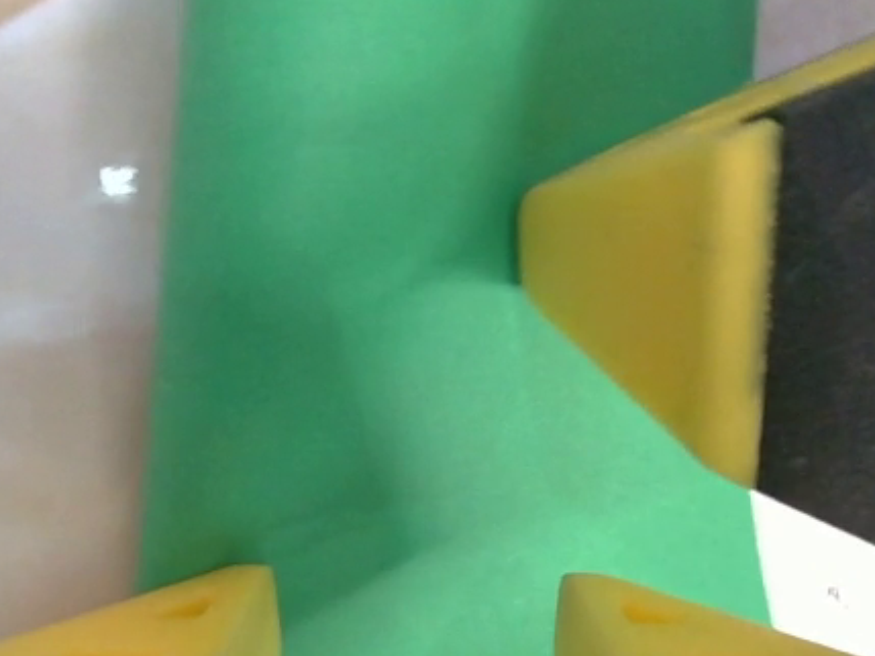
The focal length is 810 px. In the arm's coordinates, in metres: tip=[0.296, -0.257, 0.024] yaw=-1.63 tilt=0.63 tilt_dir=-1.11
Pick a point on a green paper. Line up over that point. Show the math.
Green paper: at (445, 127)
Going straight down, the gripper lands at: (372, 572)
Error right in the image: about 0.010 m
Error up in the image: about 0.056 m
Image right, in the arm's axes = (cos(yaw), sin(yaw)) = (cos(-1.63), sin(-1.63)) = (-0.059, -0.998)
Image up, in the arm's axes = (-sin(yaw), cos(yaw)) = (0.998, -0.059)
Move = error right * image right + error up * image up = 0.010 * (-0.059, -0.998) + 0.056 * (0.998, -0.059) = (0.055, -0.013) m
Target = tip + move = (0.296, -0.257) + (0.055, -0.013) = (0.351, -0.270) m
Distance to move = sqrt(0.055^2 + (-0.013)^2) = 0.057 m
Lined up before the move (within 0.02 m)? 0.057 >= 0.02, so no
